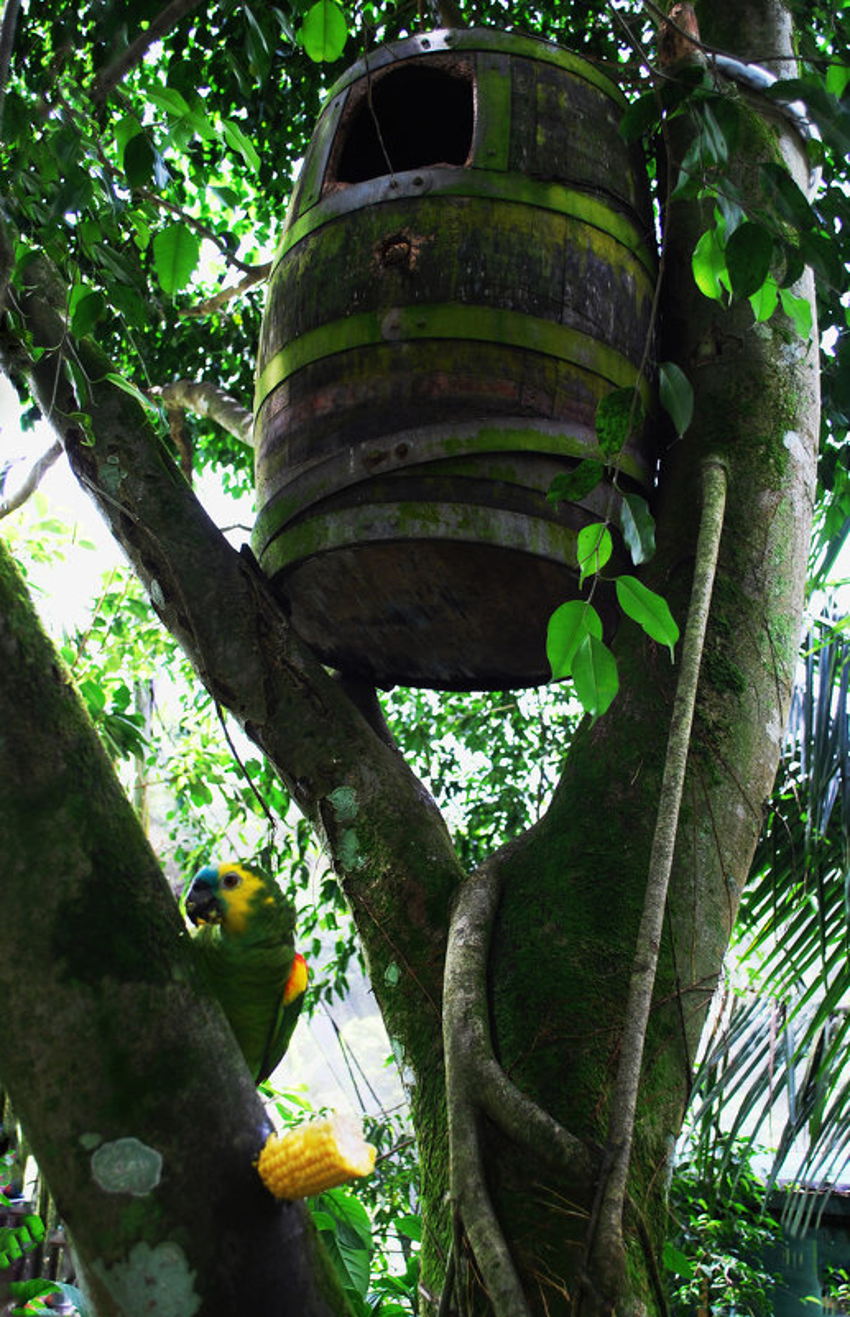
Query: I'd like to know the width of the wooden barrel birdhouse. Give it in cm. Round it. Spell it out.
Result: Forty-six centimetres
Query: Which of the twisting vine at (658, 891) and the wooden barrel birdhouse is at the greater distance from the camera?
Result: The wooden barrel birdhouse
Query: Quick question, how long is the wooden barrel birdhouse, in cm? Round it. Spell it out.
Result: Seventy-eight centimetres
